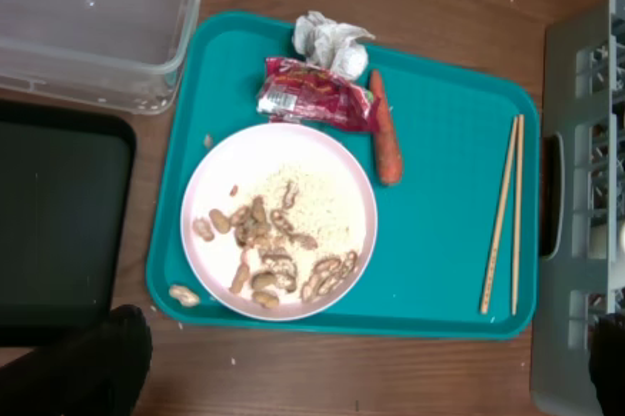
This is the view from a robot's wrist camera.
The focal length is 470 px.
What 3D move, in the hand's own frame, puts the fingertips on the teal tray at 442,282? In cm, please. right by 7.7 centimeters / down by 26.7 centimeters / forward by 33.3 centimeters
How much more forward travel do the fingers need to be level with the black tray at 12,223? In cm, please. 25.1 centimeters
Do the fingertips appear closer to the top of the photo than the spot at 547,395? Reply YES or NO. YES
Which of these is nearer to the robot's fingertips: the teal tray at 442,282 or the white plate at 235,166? the white plate
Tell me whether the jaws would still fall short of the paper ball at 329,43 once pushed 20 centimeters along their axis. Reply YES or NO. YES
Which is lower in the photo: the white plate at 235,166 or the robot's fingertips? the robot's fingertips
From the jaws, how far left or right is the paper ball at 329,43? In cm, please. left by 4.2 centimeters
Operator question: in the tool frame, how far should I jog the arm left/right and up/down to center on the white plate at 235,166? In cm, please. left by 13.2 centimeters / down by 12.3 centimeters
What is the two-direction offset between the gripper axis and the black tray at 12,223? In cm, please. left by 30.1 centimeters / down by 13.9 centimeters
